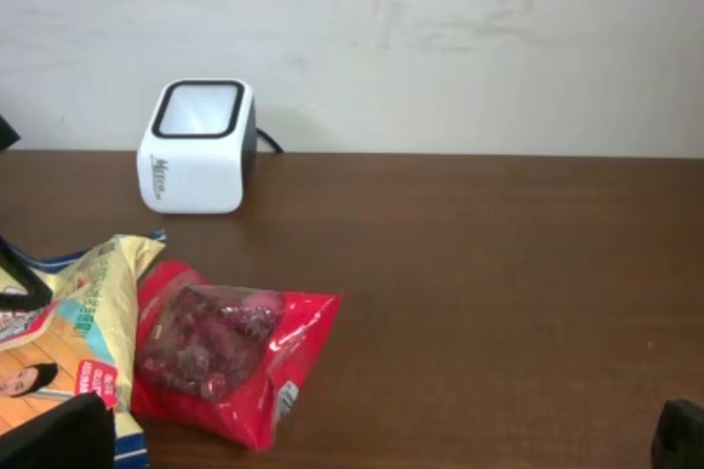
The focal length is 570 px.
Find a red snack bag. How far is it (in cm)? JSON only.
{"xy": [230, 341], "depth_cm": 29.9}
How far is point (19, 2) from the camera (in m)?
0.55
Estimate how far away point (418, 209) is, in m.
0.52
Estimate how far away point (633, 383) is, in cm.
33.1
